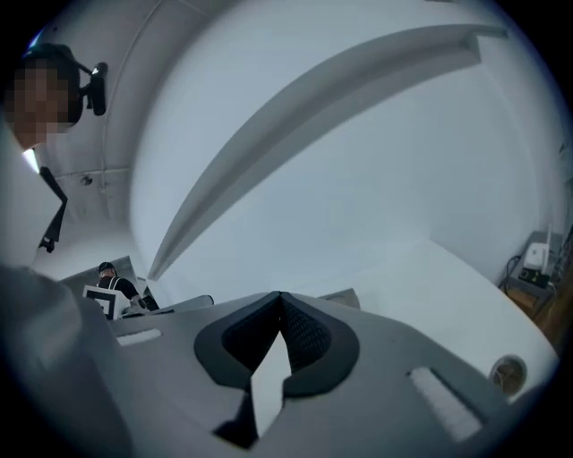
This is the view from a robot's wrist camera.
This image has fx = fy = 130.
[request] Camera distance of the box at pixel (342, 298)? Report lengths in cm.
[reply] 34.0 cm.
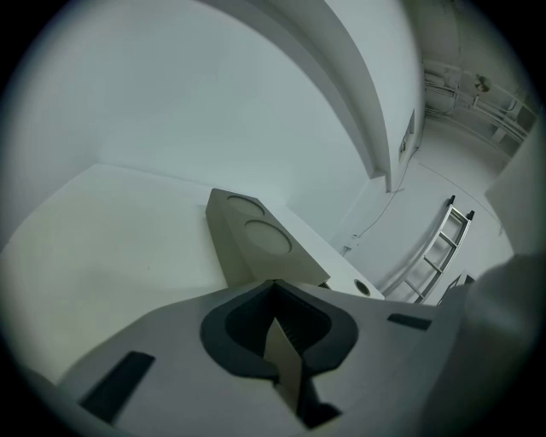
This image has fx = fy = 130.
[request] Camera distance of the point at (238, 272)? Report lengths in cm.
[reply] 14.5 cm.
